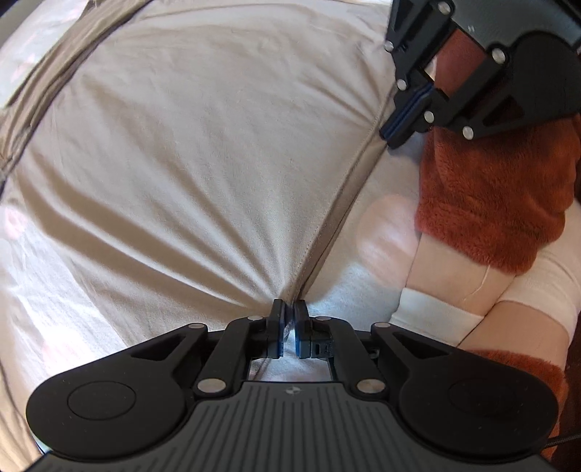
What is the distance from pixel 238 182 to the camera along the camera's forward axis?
6.89 inches

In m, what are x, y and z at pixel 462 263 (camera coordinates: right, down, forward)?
(0.094, 0.011, 0.128)

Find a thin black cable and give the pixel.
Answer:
[559,441]

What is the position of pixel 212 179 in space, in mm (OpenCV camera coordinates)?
(-54, -42, 175)

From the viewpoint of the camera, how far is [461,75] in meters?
0.11

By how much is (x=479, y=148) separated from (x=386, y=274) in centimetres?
10.2

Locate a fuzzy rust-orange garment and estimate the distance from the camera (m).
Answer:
[497, 196], 0.110 m

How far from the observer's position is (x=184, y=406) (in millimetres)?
50

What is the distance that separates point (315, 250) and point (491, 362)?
12.6 centimetres

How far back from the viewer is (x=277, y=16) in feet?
0.66

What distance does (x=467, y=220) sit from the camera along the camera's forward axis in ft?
0.41

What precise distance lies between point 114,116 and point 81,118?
5.3cm

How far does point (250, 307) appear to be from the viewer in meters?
0.16

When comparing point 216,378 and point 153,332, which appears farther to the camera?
point 153,332

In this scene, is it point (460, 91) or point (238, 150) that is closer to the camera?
point (460, 91)

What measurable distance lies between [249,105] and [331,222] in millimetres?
106

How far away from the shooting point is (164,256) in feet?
0.55

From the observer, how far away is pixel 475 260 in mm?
121
